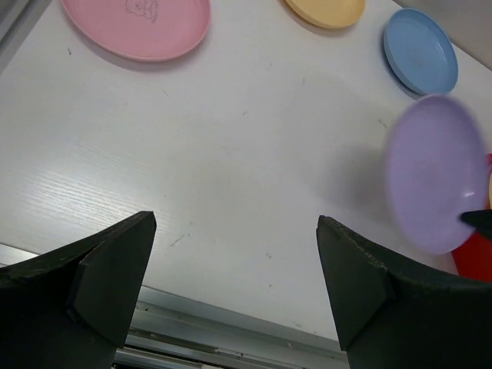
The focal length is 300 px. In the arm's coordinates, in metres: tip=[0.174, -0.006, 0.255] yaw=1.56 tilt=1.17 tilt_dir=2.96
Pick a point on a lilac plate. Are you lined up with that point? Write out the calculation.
Lilac plate: at (436, 180)
Going straight down, the gripper lands at: (166, 246)
Gap right in the image ≈ 0.322 m
Gap up in the image ≈ 0.087 m
Image right, in the arm's axes = (cos(yaw), sin(yaw)) = (cos(1.56), sin(1.56)) = (0.011, 1.000)
Image up, in the arm's axes = (-sin(yaw), cos(yaw)) = (-1.000, 0.011)
Move = gap right × image right + gap up × image up = 0.322 × (0.011, 1.000) + 0.087 × (-1.000, 0.011) = (-0.083, 0.323) m
New position = tip + move = (0.174, -0.006) + (-0.083, 0.323) = (0.091, 0.317) m
Length of the move = √((-0.083)² + 0.323²) = 0.333 m
Lined up (within 0.02 m)? 0.333 ≥ 0.02, so no
